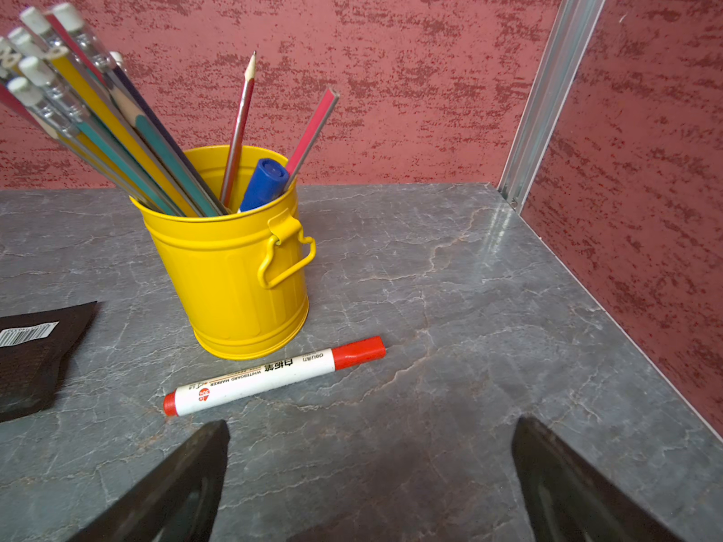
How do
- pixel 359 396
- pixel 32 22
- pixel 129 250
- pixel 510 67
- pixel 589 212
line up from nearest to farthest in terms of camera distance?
pixel 32 22, pixel 359 396, pixel 129 250, pixel 589 212, pixel 510 67

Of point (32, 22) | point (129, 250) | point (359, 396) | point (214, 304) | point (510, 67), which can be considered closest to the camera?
point (32, 22)

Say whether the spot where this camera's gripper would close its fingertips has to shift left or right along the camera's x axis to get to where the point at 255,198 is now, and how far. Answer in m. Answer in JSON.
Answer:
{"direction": "left", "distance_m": 0.059}

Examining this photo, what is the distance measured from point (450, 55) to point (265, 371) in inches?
15.54

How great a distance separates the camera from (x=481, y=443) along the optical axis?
19.3cm

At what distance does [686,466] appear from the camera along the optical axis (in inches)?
7.27

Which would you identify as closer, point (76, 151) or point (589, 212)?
point (76, 151)

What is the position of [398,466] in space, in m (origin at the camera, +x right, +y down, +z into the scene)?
(0.022, 0.109, 0.183)

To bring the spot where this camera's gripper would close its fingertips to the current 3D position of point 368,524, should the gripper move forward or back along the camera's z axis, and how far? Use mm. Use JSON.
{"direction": "forward", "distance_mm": 68}

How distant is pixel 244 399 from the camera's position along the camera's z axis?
21.0 cm

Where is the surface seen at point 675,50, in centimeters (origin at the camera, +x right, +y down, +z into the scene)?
(27.0, -17.7, 25.4)

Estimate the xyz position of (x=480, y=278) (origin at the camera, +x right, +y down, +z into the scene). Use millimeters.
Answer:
(119, 7, 304)

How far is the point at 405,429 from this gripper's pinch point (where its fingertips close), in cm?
11.5

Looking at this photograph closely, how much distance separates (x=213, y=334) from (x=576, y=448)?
0.246 meters

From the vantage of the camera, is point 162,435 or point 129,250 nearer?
point 162,435

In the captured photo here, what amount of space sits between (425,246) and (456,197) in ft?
0.396

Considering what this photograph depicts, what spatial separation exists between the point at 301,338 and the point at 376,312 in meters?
0.067

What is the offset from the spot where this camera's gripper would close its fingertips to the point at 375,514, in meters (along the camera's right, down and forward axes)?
(0.006, 0.074, 0.071)

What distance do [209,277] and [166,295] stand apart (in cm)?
13.6

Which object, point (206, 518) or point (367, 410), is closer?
point (206, 518)

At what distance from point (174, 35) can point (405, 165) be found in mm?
306

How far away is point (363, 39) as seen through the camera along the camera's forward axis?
34.9 centimetres

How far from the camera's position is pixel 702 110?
23.8cm

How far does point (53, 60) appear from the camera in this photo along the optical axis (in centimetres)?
10.2

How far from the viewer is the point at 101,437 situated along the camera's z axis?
19.3cm

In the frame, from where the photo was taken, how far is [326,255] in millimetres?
323

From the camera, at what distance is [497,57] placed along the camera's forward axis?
1.248 ft
